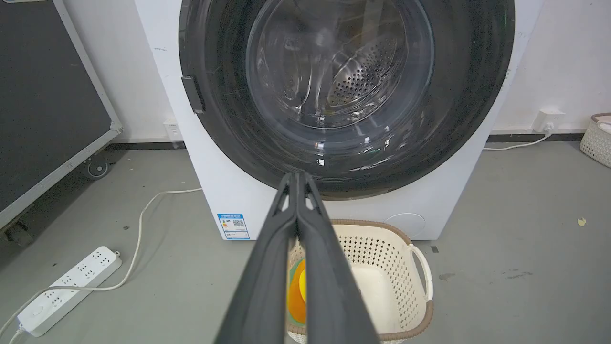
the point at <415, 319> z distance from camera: 42.2 cm
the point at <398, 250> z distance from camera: 53.9 cm
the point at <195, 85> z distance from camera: 36.6 cm
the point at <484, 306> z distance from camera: 53.9 cm
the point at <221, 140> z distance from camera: 43.4 cm
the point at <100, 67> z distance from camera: 92.9 cm
